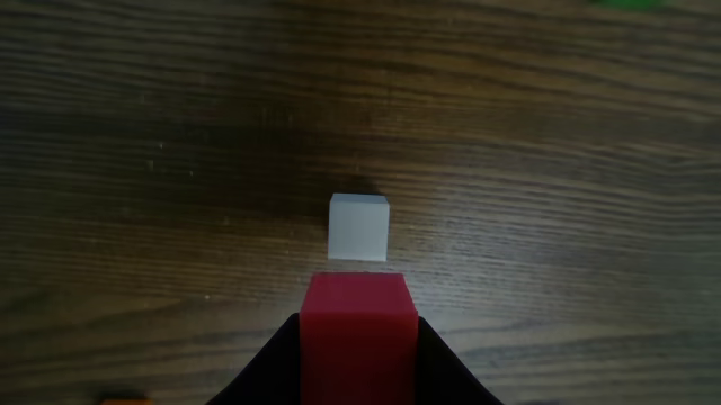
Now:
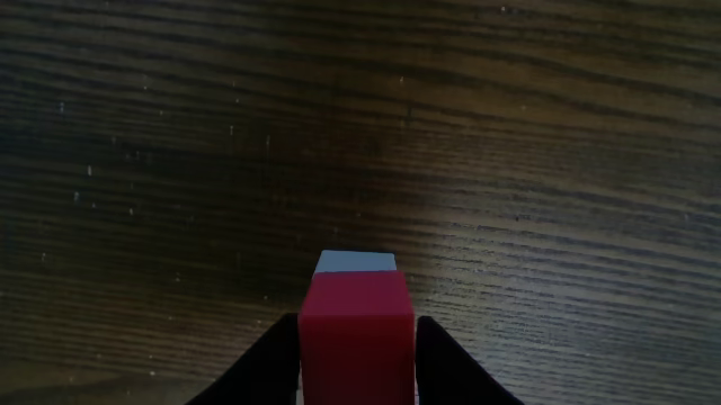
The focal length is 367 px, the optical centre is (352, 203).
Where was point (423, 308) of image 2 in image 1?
[406, 235]
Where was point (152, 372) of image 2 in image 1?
[207, 296]
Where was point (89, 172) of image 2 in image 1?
[161, 146]
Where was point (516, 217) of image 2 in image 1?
[469, 165]
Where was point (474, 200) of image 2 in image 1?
[439, 154]
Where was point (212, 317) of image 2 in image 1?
[252, 250]
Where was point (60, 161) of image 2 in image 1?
[139, 138]
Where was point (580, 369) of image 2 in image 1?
[523, 276]
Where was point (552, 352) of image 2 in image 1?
[501, 264]
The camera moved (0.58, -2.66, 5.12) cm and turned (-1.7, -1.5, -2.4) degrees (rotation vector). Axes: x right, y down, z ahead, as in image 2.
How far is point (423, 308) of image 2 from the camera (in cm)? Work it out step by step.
Match in image 1: (406, 235)
Lens distortion: small
With the camera's turn undone = (406, 235) rotated by (1.7, 1.5, 2.4) degrees = (415, 227)
Parallax in y = 227 - 308 = -81 px
Pixels from centre = 227 - 203 = 24 px
Depth = (focal length * move down - pixels from centre * move ahead) / parallax = (367 * (-2.66) - 24 * 5.12) / (-81) = (-976.22 - 122.88) / (-81) = -1099.1 / (-81) = 13.6 cm
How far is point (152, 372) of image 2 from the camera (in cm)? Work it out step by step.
Match in image 1: (207, 296)
Lens distortion: small
With the camera's turn undone = (207, 296) rotated by (1.7, 1.5, 2.4) degrees = (215, 278)
Parallax in y = 278 - 372 = -94 px
Pixels from centre = 278 - 203 = 75 px
Depth = (focal length * move down - pixels from centre * move ahead) / parallax = (367 * (-2.66) - 75 * 5.12) / (-94) = (-976.22 - 384) / (-94) = -1360.22 / (-94) = 14.5 cm
